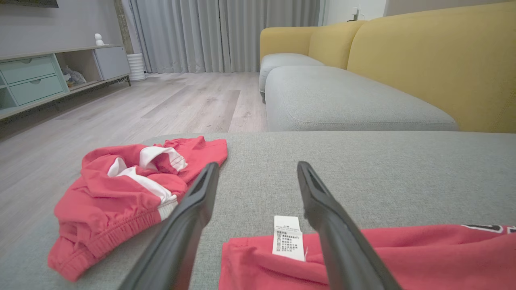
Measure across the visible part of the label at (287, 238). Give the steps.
Actual span ≈ 2.6 cm
Opposite edges: (273, 237), (302, 239)
Span in the image = √((302 − 273)² + (239 − 237)²) = 29 px
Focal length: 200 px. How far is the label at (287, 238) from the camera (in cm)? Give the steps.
Depth = focal length × actual span / span in the image = 200 × 2.6 / 29 = 17.9 cm
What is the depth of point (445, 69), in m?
0.676
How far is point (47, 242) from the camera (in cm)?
20.4
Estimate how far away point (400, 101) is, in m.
0.656
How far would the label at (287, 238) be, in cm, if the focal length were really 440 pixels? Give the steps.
Depth = focal length × actual span / span in the image = 440 × 2.6 / 29 = 39.4 cm
